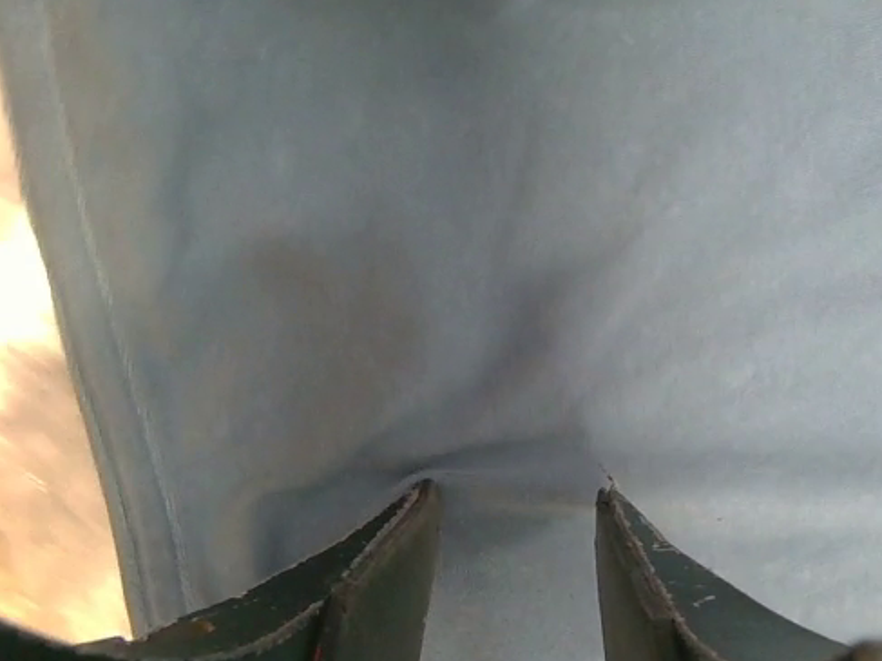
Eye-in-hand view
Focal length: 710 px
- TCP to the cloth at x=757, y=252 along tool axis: 53 millimetres.
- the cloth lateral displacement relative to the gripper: Right 55 millimetres.
